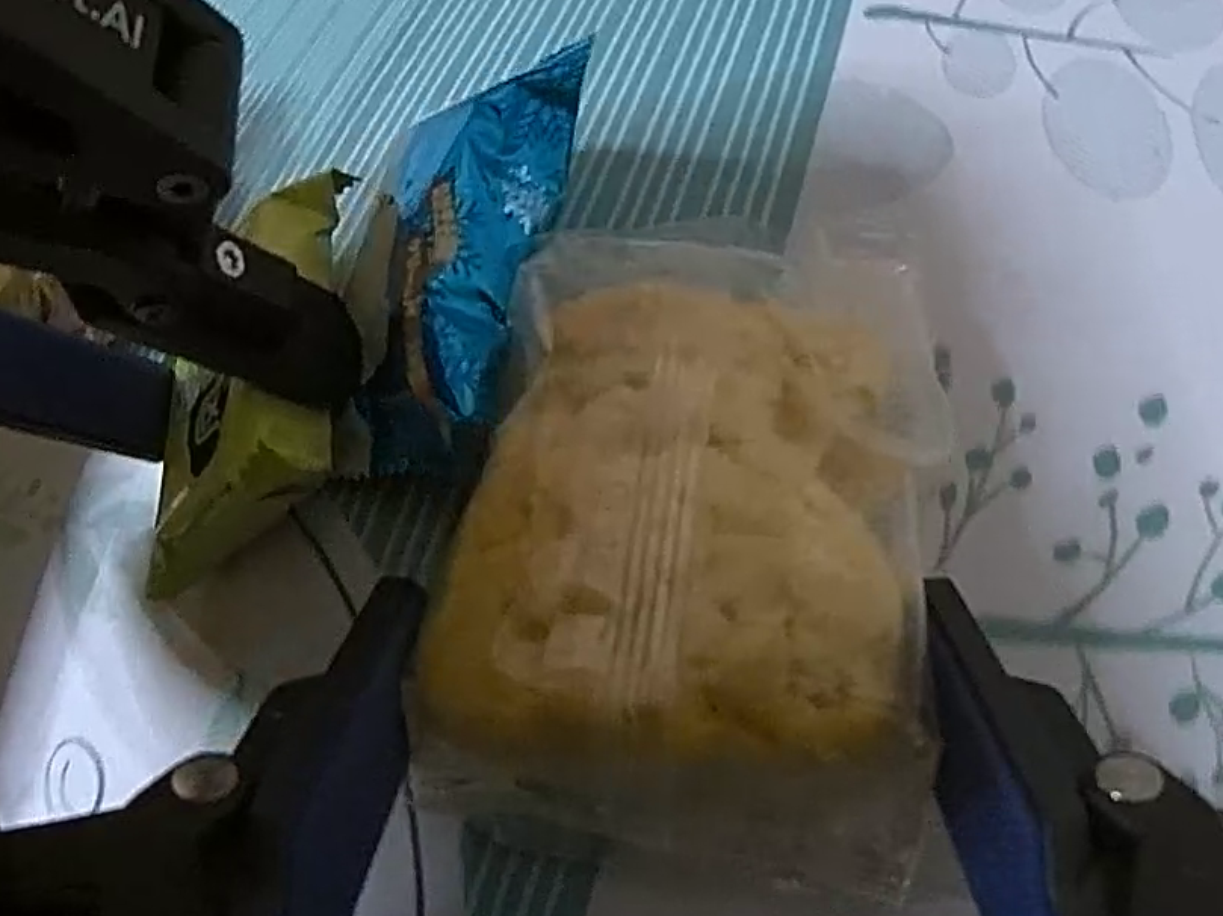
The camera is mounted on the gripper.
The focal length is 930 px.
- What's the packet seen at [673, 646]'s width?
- 5.8 cm
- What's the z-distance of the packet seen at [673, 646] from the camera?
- 10.2 cm
